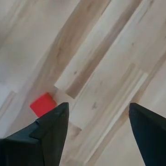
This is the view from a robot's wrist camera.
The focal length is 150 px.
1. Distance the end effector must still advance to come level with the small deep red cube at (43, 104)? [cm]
11.3
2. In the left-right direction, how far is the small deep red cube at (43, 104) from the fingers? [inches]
left 3.2
